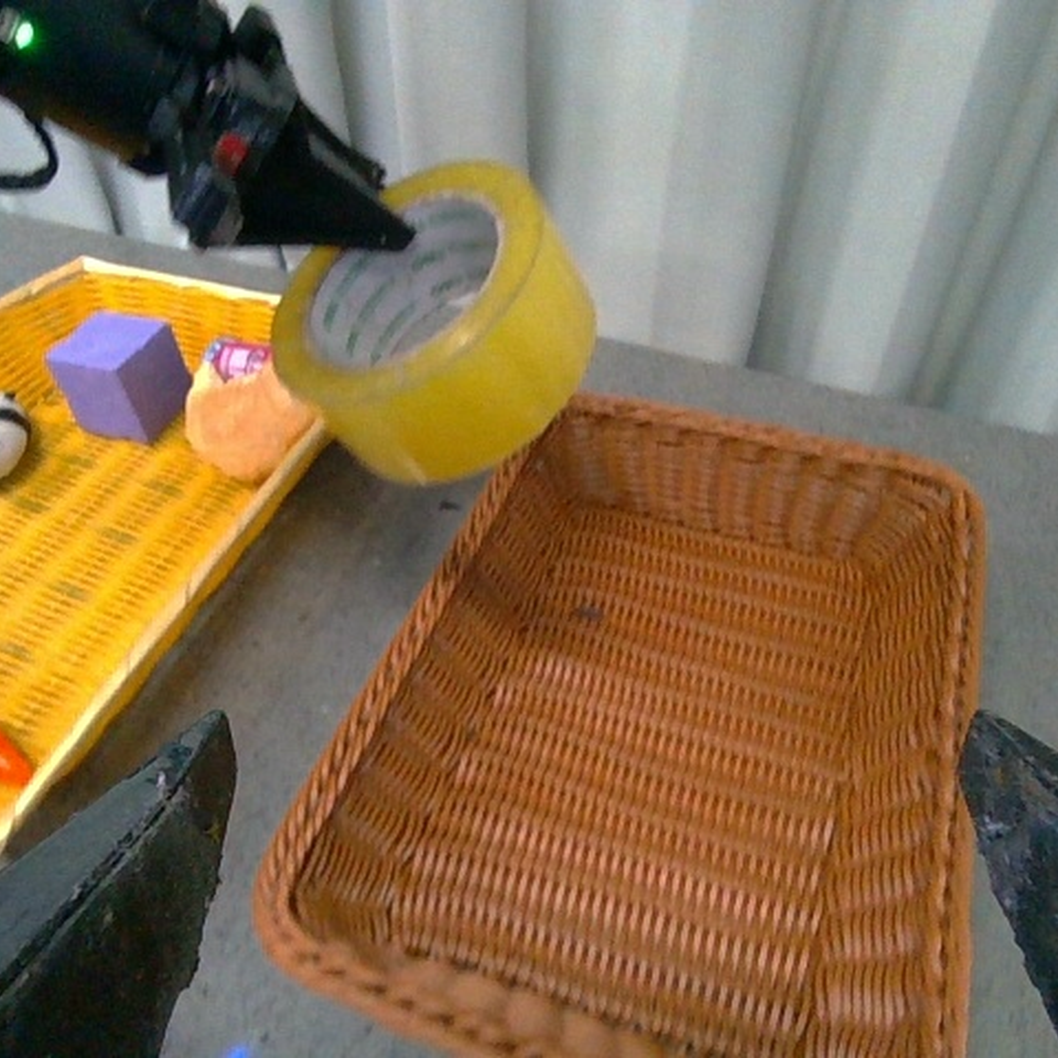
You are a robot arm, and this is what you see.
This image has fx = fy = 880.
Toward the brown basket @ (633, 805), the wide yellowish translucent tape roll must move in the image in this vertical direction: down.
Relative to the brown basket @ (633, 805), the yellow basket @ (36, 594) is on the left in the image.
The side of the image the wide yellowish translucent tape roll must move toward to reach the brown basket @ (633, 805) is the right.
